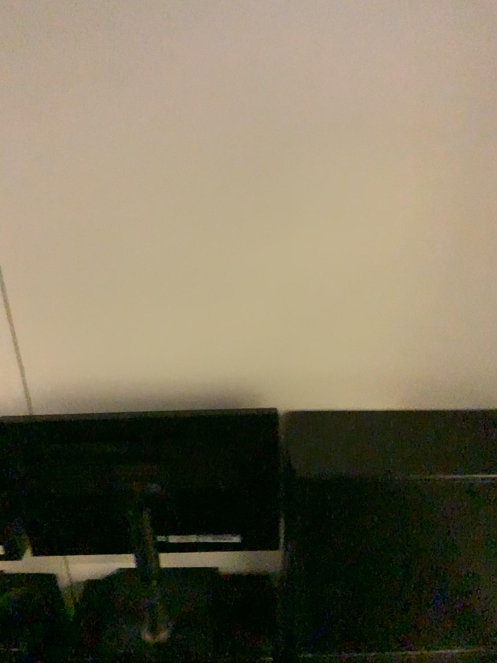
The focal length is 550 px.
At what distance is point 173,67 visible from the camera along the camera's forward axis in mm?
904

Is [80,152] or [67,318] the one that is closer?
[80,152]

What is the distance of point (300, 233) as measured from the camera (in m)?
1.01

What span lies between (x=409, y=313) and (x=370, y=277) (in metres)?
0.11

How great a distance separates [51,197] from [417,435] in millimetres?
856

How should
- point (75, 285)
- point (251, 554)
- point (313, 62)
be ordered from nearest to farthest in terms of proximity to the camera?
point (313, 62) < point (75, 285) < point (251, 554)

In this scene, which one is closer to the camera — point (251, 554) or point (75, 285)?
point (75, 285)

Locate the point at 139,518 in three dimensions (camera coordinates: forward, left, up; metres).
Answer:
(1.14, 0.22, -0.40)

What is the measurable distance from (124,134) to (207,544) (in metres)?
0.86

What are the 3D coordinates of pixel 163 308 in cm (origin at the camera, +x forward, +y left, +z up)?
(108, 17, 3)

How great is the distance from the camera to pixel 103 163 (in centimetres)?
97

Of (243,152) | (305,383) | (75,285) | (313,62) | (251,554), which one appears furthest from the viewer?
(251,554)

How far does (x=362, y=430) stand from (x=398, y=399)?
0.10 metres

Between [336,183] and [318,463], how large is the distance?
1.87ft

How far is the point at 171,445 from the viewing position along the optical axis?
1.09 meters

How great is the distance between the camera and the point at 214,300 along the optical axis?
1.07 meters

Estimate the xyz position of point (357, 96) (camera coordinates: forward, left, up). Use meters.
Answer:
(0.92, -0.18, 0.38)

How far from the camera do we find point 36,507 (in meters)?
1.23

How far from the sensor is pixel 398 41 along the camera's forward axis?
883 mm

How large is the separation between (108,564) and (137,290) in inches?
29.7

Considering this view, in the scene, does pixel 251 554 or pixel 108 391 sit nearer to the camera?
pixel 108 391

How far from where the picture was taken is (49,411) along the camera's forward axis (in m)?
1.19

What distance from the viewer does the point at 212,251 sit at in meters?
1.03
